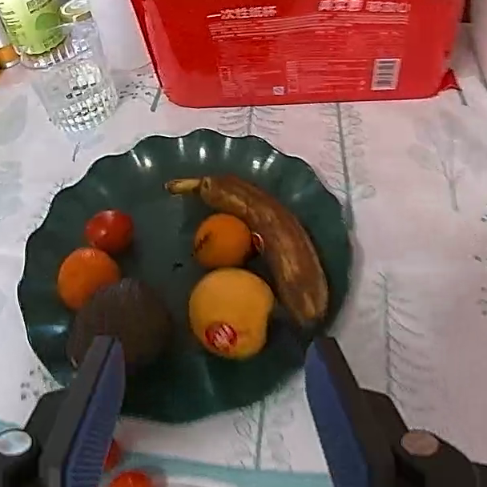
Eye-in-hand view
After rotating the image a quarter turn to the left, would the brown banana sit above or below the red tomato seen at x=107, y=231?
Answer:
above
If a vertical line swept across the image from left to right, which would it hit last: the red tomato seen at x=107, y=231 or the brown banana?
Answer:
the brown banana
